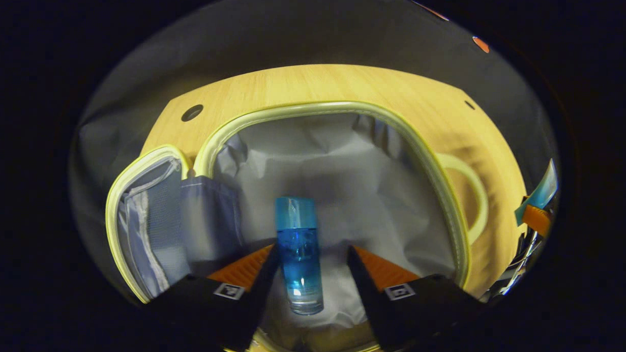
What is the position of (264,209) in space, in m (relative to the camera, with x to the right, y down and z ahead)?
(-0.053, 0.041, 0.167)

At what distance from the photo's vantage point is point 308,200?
155mm

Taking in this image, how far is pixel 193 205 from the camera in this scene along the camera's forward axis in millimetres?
104

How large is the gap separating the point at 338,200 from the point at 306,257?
0.251 ft

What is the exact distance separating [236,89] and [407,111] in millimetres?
375

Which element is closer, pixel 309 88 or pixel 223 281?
pixel 223 281

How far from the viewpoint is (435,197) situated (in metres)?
0.129

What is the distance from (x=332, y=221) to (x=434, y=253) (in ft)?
0.409

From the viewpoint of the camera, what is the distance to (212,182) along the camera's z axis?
0.413ft

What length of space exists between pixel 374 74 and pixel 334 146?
0.322 m

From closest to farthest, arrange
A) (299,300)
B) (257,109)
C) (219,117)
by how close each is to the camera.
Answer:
(299,300) → (257,109) → (219,117)

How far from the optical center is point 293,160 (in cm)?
19.5

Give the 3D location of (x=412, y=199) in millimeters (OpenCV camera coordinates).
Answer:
(112, 29, 157)

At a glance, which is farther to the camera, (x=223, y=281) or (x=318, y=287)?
(x=318, y=287)

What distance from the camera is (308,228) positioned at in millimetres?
141

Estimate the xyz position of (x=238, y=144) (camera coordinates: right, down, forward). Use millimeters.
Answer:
(-85, -41, 168)

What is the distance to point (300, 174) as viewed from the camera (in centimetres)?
18.8

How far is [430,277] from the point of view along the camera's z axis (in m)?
0.059

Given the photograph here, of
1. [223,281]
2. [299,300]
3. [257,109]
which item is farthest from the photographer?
[257,109]

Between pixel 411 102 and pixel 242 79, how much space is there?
0.407 meters

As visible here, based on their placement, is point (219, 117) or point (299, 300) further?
point (219, 117)

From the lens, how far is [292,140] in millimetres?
185

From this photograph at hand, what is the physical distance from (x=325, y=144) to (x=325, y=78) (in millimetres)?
234
